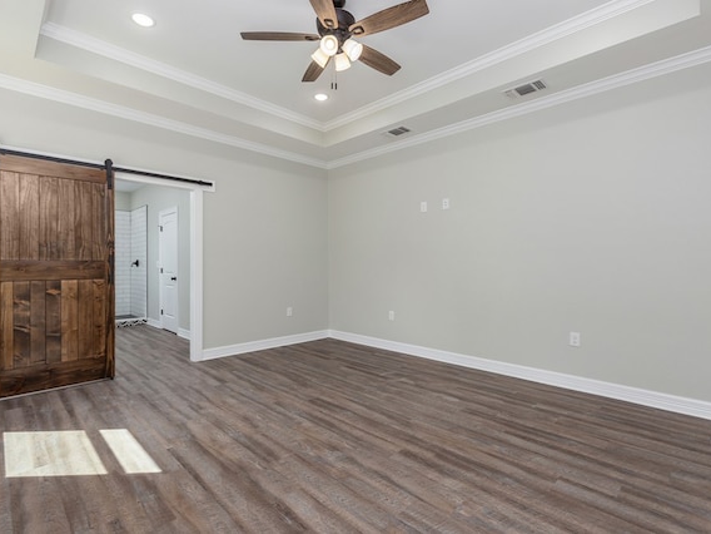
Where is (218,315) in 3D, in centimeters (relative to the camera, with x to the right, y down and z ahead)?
(-177, 62, 468)

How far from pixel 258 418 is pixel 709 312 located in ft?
12.0

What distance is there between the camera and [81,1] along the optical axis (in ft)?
8.53

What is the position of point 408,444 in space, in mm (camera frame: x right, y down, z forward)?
(357, 1197, 2482)

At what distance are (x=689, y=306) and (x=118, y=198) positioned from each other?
30.5ft

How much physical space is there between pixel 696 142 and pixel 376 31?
2.71 meters

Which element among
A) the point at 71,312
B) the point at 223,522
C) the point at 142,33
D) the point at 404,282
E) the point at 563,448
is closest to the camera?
the point at 223,522

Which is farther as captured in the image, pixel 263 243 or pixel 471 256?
pixel 263 243

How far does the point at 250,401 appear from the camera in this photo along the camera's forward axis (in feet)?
10.5

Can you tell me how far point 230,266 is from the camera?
190 inches

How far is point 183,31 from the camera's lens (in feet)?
9.77

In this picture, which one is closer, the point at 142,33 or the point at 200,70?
the point at 142,33

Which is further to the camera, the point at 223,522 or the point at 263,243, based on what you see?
the point at 263,243

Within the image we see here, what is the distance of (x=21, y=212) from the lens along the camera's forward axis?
326 centimetres

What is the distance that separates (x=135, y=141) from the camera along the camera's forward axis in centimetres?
398

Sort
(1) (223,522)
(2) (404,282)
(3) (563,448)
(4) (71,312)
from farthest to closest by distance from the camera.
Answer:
1. (2) (404,282)
2. (4) (71,312)
3. (3) (563,448)
4. (1) (223,522)

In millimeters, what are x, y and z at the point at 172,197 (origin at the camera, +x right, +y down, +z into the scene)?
(-3202, -1211, 6301)

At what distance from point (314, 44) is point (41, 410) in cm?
384

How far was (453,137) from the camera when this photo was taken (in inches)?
176

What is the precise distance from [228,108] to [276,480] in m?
3.74

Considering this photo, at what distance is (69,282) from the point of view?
139 inches

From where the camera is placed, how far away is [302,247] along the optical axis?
5.67 meters

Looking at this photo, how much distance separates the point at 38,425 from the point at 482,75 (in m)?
4.76
